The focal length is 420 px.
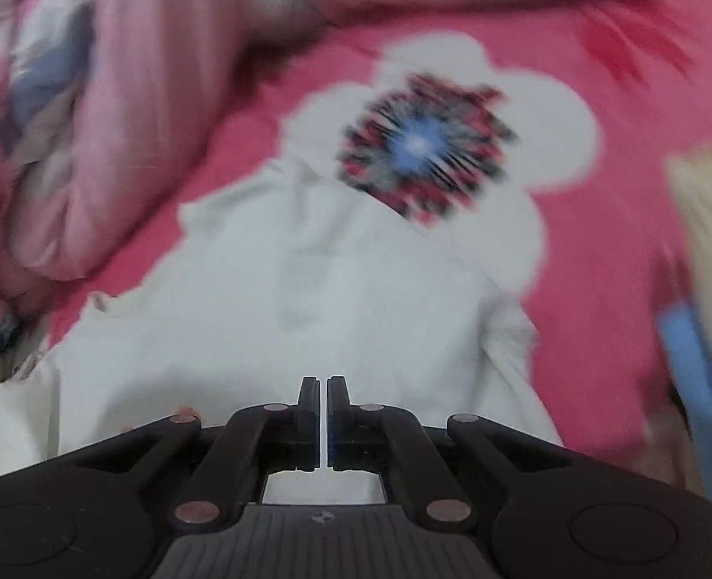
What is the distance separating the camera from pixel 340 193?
0.927 feet

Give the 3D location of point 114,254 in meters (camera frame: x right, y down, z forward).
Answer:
(-0.264, -0.038, 0.419)

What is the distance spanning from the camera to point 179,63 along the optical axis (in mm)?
310

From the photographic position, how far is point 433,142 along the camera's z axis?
26.5 cm

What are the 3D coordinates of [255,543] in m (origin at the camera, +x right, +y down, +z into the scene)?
(-0.013, 0.035, 0.050)

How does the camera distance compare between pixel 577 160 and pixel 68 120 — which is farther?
pixel 68 120

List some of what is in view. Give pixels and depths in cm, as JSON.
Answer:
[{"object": "bed", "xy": [615, 246], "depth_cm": 18.5}]

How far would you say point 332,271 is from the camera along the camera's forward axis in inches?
10.00

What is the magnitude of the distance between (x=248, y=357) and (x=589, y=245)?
204mm

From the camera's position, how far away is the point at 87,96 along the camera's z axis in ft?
1.03

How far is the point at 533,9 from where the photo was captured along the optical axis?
0.26 meters

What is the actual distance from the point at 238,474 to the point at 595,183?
21.9 cm

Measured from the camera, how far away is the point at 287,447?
0.09 m

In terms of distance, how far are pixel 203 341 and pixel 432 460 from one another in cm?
23.8

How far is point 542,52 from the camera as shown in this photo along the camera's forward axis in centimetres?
24.6

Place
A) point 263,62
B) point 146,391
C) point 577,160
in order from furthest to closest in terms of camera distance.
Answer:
point 263,62
point 146,391
point 577,160

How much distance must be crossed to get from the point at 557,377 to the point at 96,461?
0.18 metres

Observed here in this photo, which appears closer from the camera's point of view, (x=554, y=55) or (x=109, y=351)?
(x=554, y=55)
